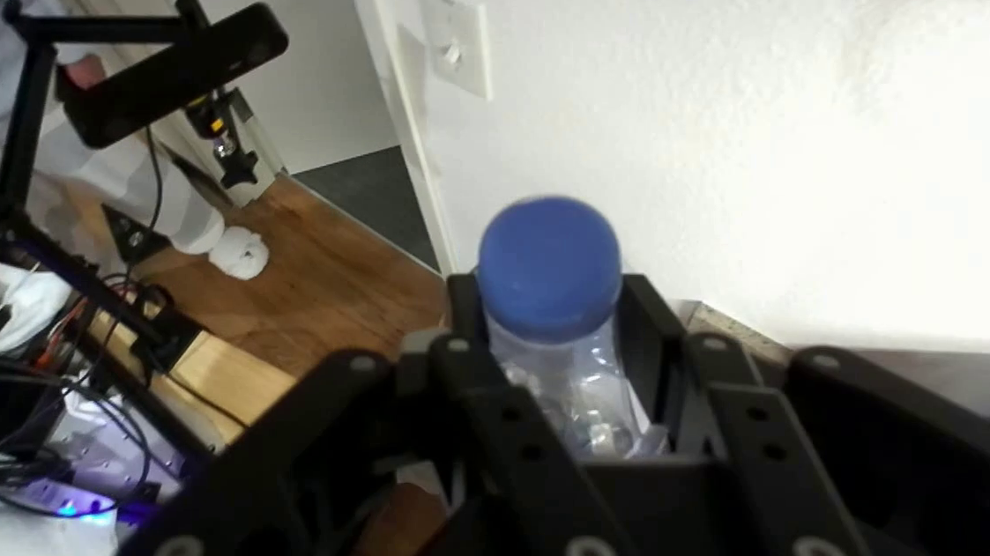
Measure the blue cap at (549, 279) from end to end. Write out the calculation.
Physical size ~ 3.5 cm
Endpoints: (549, 197), (549, 343)
Size in the image = 343 - 197 = 146 px
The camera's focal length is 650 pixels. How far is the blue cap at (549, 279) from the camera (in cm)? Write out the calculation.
Distance from the camera = focal length * physical size / size in the image = 650 * 3.5 / 146 = 15.6 cm
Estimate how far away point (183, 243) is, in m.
1.908
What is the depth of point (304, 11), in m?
1.582
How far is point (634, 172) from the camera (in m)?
0.597
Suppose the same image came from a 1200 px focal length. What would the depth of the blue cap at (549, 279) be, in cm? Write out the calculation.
Distance from the camera = focal length * physical size / size in the image = 1200 * 3.5 / 146 = 28.8 cm
